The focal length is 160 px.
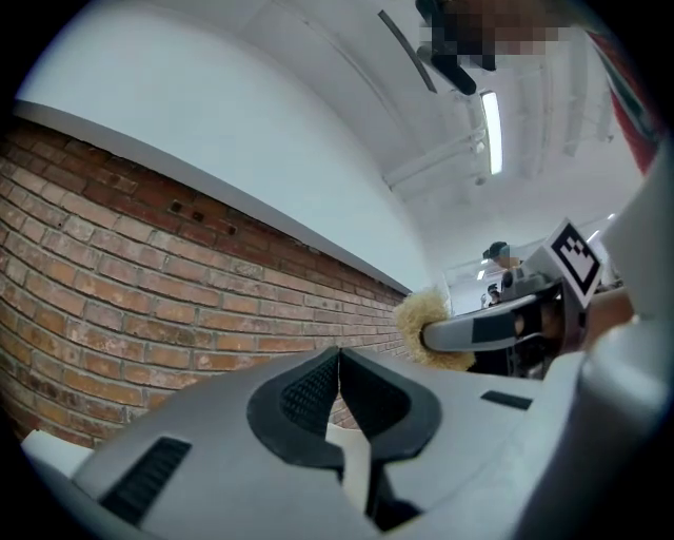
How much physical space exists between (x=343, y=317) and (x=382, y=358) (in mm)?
743

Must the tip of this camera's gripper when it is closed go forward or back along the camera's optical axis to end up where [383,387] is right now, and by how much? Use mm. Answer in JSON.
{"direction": "back", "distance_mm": 47}

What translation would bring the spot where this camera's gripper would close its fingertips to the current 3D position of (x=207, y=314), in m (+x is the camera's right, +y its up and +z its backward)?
(-0.370, -0.074, -0.256)

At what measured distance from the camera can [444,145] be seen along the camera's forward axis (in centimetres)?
132.2

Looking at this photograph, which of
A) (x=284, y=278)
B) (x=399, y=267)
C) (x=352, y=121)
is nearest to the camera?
(x=284, y=278)

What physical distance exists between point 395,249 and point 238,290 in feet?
4.09

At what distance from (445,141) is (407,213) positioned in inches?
50.73

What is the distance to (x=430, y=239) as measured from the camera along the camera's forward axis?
122.69 inches

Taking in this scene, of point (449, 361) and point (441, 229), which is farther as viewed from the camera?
point (441, 229)

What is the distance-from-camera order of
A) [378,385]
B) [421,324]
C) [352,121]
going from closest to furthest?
[378,385] < [421,324] < [352,121]

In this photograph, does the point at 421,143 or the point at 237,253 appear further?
the point at 421,143

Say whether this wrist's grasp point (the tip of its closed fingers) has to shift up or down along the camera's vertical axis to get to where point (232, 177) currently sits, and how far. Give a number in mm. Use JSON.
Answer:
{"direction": "up", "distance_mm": 320}

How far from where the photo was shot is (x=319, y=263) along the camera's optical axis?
77.4 cm

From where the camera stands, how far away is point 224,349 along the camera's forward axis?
0.37m

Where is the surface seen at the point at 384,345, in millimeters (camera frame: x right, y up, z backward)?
(347, -555, -1071)

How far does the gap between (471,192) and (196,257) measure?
3825 mm

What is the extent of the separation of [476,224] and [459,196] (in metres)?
0.67

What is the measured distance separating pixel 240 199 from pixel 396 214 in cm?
178.0

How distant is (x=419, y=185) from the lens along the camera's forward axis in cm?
228.4

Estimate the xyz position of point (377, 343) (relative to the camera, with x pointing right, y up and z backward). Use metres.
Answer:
(0.270, -0.496, -0.995)

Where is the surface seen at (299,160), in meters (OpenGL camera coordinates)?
(-0.174, 0.502, -0.643)

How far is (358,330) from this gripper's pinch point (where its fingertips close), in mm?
826

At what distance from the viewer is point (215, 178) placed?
1.123 ft

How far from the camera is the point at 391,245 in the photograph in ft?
4.24

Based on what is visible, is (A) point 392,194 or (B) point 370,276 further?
(A) point 392,194

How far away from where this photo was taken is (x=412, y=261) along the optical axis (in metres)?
1.78

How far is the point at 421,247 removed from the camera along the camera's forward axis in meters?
2.72
